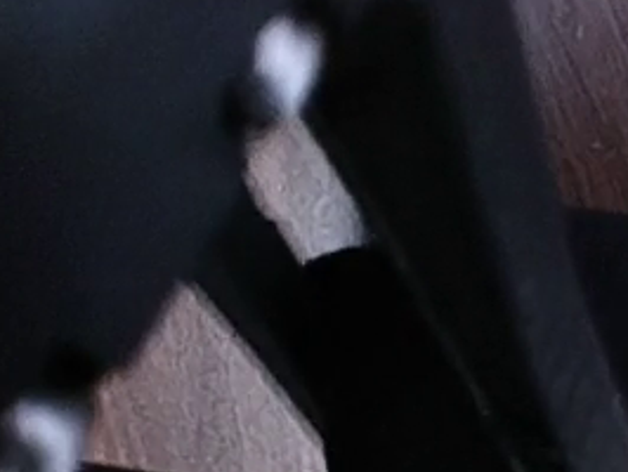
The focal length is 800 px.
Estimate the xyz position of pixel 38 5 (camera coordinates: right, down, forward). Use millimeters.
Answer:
(-11, -9, 30)

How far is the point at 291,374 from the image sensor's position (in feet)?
0.310

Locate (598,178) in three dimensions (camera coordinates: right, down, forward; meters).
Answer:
(0.041, -0.009, 0.110)

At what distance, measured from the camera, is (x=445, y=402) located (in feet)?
0.255

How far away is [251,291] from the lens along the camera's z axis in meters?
0.094

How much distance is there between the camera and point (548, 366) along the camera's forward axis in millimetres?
56

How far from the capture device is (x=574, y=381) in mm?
58

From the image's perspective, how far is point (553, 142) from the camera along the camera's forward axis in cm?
11.5

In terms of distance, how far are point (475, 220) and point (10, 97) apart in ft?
0.099

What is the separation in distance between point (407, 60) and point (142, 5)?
1.7cm

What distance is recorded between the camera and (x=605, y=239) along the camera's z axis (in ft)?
0.263

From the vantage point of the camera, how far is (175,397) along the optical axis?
0.156 m

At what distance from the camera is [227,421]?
146mm

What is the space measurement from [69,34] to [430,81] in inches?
0.86

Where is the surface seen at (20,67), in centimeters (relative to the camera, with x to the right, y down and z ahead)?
(-1.1, -0.7, 2.9)
